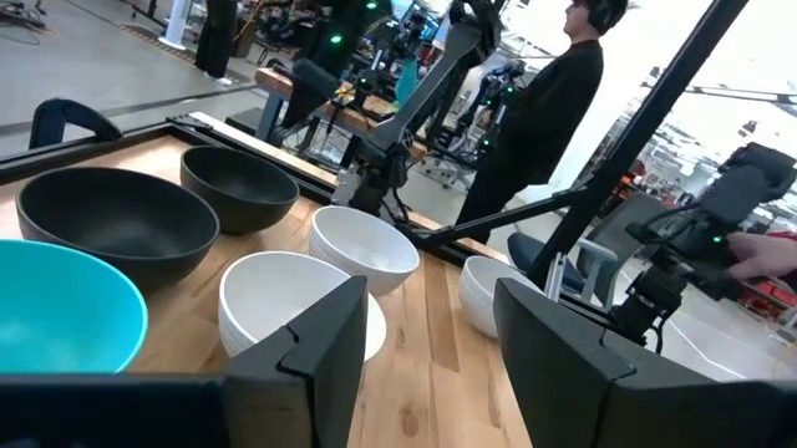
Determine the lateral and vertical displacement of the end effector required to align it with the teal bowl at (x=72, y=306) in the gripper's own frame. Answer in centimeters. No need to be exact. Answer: Left by 25 cm / down by 10 cm.
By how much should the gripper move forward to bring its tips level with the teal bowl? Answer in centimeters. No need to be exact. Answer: 15 cm.
